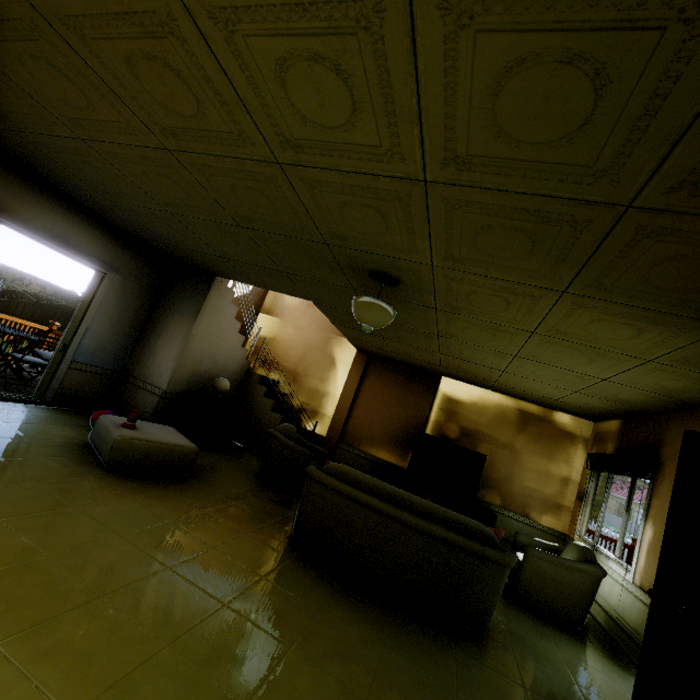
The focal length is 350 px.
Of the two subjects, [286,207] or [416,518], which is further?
[416,518]

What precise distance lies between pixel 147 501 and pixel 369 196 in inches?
131

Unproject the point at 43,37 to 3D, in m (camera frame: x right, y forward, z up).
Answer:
(-1.74, 1.98, 1.77)

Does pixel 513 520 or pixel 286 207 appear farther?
pixel 513 520

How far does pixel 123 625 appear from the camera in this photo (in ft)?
5.99

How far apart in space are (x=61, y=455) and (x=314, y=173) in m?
3.77

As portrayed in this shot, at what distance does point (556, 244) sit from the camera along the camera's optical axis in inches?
83.7

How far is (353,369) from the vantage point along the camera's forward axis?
26.5 ft

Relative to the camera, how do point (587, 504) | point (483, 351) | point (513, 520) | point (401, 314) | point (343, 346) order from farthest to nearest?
point (343, 346) → point (513, 520) → point (587, 504) → point (483, 351) → point (401, 314)

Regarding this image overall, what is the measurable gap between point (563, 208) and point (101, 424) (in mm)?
4901

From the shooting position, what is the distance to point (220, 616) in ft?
7.04

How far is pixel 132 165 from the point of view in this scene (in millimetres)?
3121

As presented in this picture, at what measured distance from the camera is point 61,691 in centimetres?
141

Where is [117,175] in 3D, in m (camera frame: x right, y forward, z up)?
(-2.29, 3.45, 1.72)

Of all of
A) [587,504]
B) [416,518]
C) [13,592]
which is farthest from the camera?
[587,504]

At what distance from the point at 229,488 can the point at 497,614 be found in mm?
3316

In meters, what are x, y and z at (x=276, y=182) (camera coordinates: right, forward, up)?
(-0.54, 2.56, 1.23)

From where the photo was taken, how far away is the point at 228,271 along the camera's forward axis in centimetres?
550

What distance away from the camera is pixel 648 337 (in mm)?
2820

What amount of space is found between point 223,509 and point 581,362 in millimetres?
4218

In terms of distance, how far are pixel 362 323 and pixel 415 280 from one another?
65cm

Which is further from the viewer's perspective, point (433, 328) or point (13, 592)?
point (433, 328)

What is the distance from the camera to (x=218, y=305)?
6301mm
